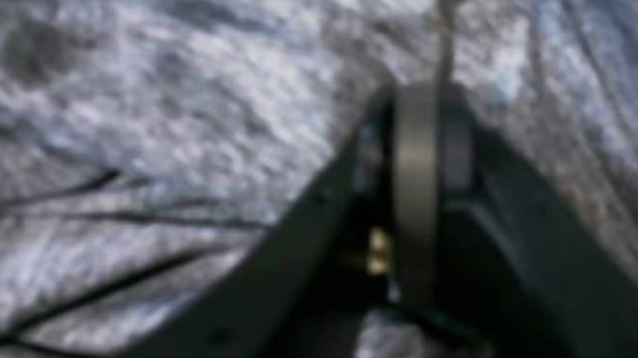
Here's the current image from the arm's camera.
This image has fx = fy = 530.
need distance pixel column 571, row 173 to pixel column 595, row 140
Report lengths in cm.
1 centimeter
I'd like the distance from the camera to pixel column 229, row 322. Report lengths in cm.
6 centimeters
Depth-wise, which is further back, pixel column 312, row 271 or pixel column 595, row 140?
Pixel column 595, row 140
what is distance of pixel column 497, row 84 to the camera
Report lengths in cm.
12 centimeters
Any idea how far pixel column 497, row 84 is from pixel column 229, row 322? Report lengths in cm.
8 centimeters
how far away is pixel column 312, row 271 from pixel column 155, row 228
Report lengths in cm.
6 centimeters
